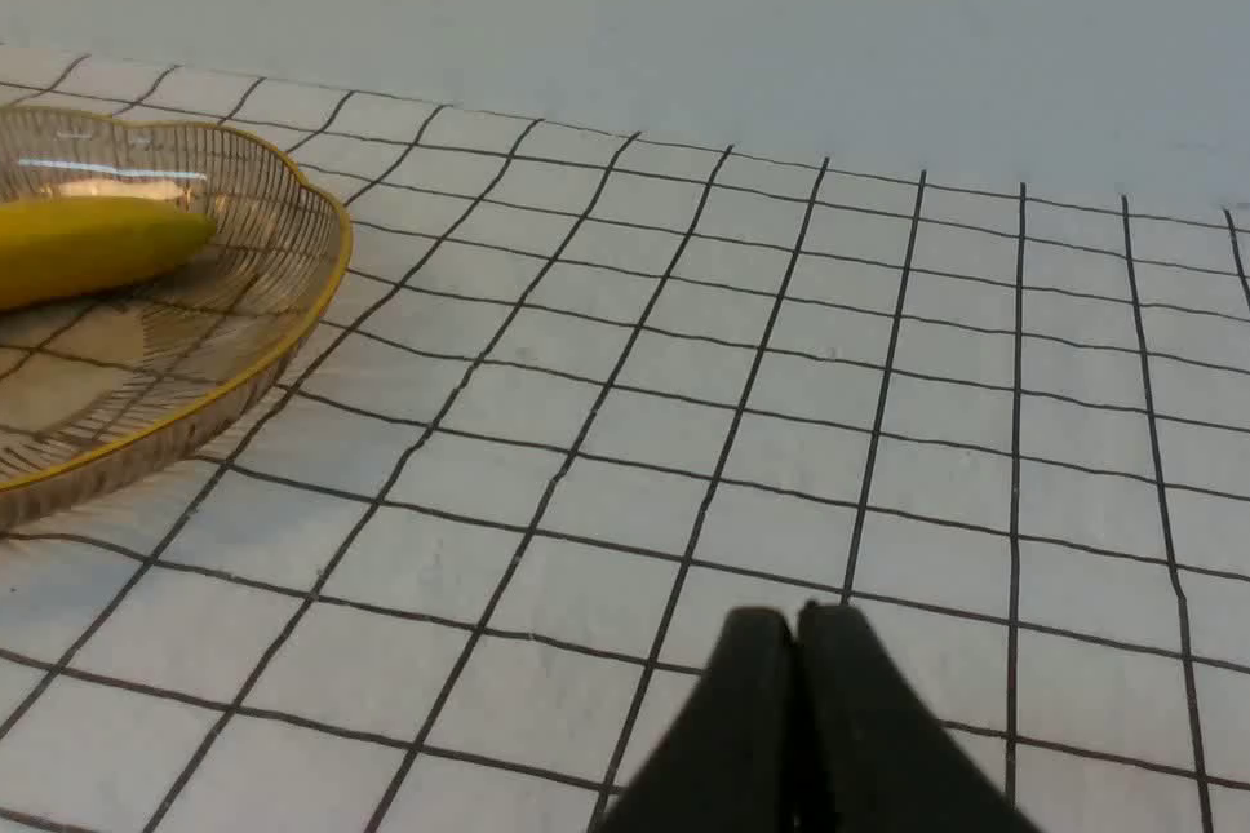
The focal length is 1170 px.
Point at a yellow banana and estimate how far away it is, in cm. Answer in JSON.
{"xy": [0, 256], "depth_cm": 36.9}
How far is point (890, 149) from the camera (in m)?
0.57
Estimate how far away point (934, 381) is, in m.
0.43
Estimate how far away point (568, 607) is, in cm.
32.9
